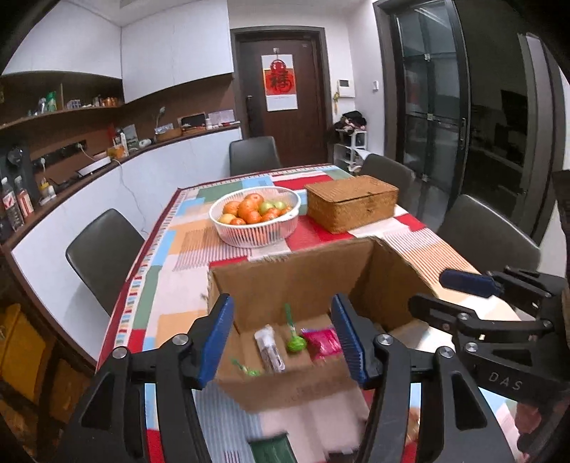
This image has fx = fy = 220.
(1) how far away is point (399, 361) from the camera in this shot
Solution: Roughly 0.06 metres from the viewpoint.
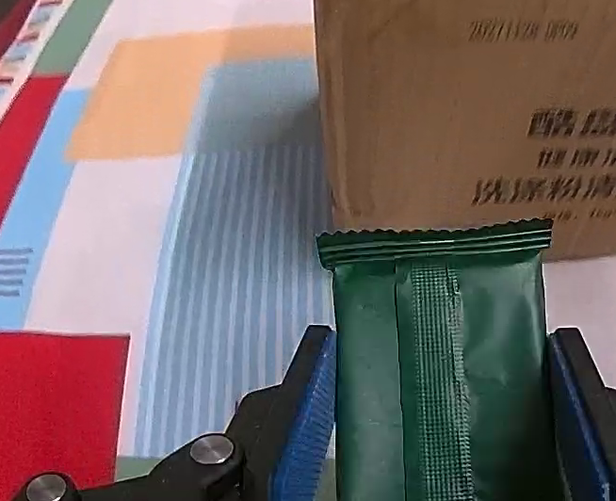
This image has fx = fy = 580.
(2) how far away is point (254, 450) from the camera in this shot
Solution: Roughly 0.09 metres from the viewpoint.
